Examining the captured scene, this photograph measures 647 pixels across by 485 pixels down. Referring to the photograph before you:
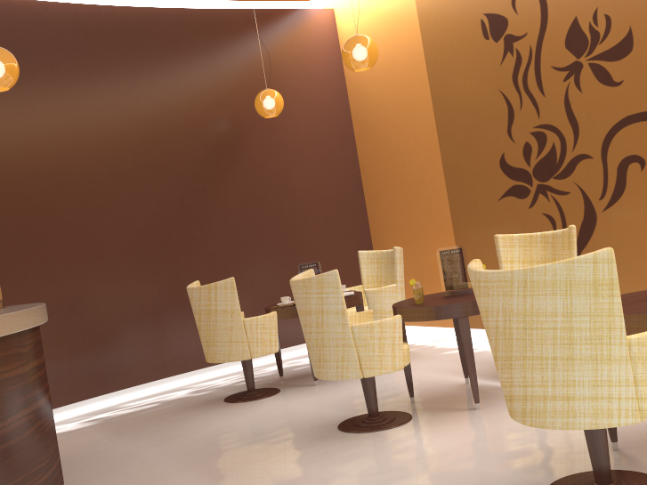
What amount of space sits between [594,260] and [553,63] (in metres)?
3.84

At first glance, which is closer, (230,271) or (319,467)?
(319,467)

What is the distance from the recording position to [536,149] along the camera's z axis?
6.64 m

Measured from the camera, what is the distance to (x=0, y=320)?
3.68 meters

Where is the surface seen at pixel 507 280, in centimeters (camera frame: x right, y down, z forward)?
(71, 15, 306)

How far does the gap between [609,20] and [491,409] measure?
9.81ft

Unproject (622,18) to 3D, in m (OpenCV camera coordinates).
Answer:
(2.15, -1.61, 5.71)

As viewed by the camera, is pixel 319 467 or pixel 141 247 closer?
pixel 319 467

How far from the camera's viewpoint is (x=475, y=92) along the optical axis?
719 centimetres

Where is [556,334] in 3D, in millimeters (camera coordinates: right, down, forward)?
(870, 342, 2984)

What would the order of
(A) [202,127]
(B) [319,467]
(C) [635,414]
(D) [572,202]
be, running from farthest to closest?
(A) [202,127] → (D) [572,202] → (B) [319,467] → (C) [635,414]

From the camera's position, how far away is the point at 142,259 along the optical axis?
763 cm

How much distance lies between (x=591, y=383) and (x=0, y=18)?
6.07 m

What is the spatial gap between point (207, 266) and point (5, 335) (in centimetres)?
436

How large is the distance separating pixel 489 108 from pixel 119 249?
368cm

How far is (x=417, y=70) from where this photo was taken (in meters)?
7.88

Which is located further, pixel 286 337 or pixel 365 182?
pixel 365 182

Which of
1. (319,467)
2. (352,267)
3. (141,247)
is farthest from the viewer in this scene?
(352,267)

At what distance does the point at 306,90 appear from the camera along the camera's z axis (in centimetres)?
883

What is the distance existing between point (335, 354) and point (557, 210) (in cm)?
273

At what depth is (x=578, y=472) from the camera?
3584 millimetres

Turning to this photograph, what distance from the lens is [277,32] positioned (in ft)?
28.5

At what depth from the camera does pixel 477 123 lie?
7226 millimetres
